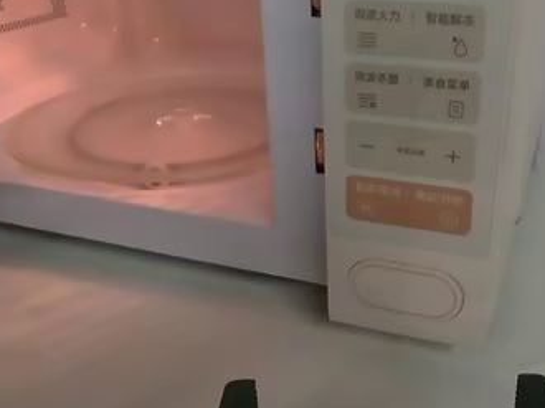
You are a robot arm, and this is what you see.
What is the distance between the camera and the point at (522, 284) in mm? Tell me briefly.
Roughly 380 mm from the viewpoint.
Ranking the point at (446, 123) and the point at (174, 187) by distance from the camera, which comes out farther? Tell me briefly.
It's the point at (174, 187).
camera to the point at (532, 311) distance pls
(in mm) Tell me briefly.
Roughly 357 mm from the viewpoint.
